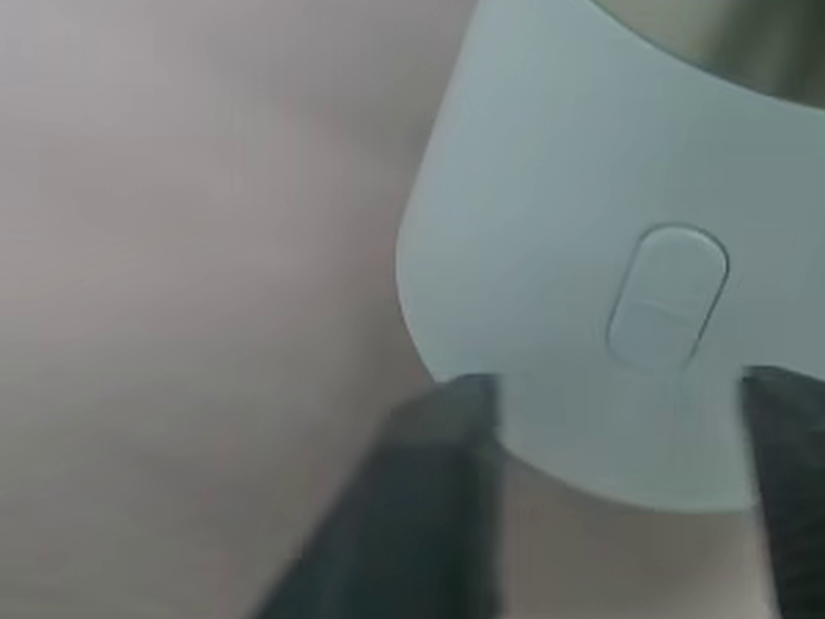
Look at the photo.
(1) Let me know the depth of the oval button.
Solution: 125 millimetres
(2) Measure the width of the oval button from the image.
Solution: 11 millimetres
